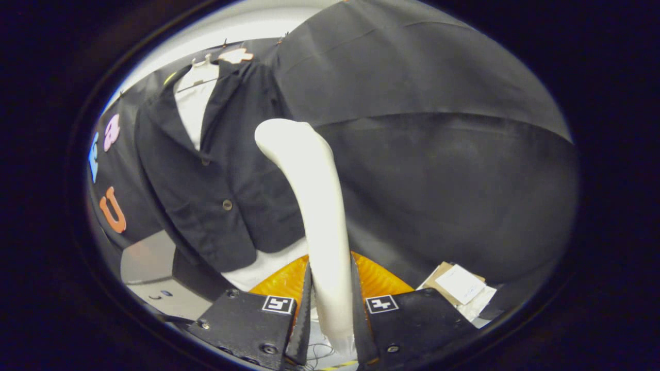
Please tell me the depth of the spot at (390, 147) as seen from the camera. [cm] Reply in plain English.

The distance between the lens and the spot at (390, 147) is 47.9 centimetres.

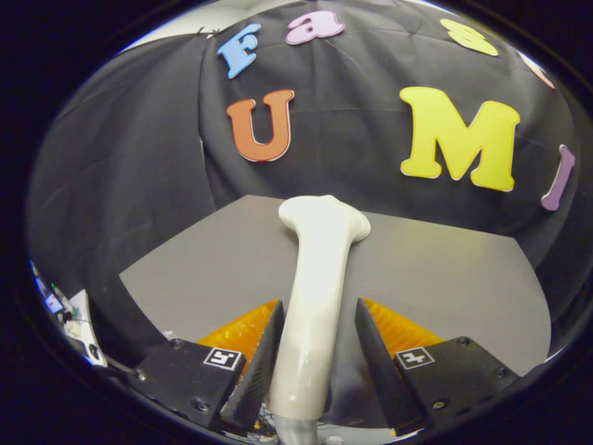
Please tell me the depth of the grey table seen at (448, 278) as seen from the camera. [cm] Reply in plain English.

The distance between the lens and the grey table seen at (448, 278) is 15.7 centimetres.

